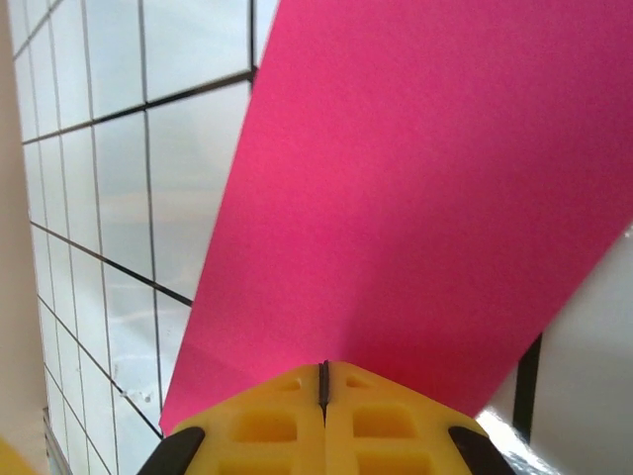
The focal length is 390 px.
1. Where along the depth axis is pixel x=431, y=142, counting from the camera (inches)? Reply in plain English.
Pixel x=431, y=142 is at a depth of 3.2 in.
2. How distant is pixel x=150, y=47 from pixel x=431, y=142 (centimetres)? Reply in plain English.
distance from pixel x=431, y=142 to pixel x=150, y=47 is roughly 18.0 cm
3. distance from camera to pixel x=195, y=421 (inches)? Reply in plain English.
The range from the camera to pixel x=195, y=421 is 2.6 in.
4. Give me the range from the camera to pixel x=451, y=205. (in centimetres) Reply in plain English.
From where the picture was taken, pixel x=451, y=205 is about 8.2 cm away.
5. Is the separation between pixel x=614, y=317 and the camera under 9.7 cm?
Yes.
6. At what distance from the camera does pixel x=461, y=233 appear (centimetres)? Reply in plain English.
The camera is separated from pixel x=461, y=233 by 8.1 cm.
